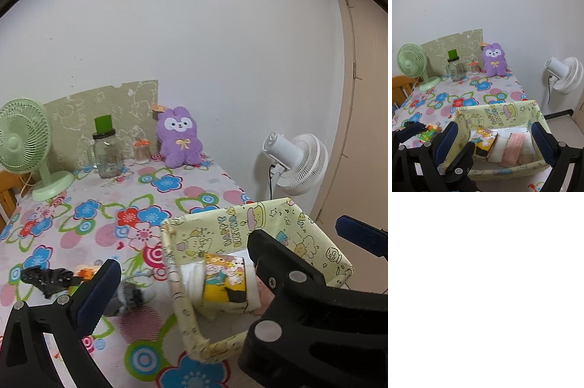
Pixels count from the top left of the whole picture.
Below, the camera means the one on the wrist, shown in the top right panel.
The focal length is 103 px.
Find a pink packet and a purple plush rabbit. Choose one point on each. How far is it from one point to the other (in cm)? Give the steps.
Pink packet: at (514, 147), depth ≈ 21.3 cm
Purple plush rabbit: at (494, 59), depth ≈ 55.0 cm
Offset in the image plane ≈ 32.4 cm
Depth offset = 55.0 - 21.3 = 33.7 cm
Straight-line distance = √(offset in the image plane² + depth offset²) = √(32.4² + 33.7²) = 46.7 cm
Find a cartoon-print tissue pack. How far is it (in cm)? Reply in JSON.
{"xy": [484, 141], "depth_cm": 20.4}
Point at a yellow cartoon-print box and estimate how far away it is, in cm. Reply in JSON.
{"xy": [502, 114], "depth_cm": 24.5}
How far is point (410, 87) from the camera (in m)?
0.684
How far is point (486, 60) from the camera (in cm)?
56.5
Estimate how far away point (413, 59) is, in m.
0.391
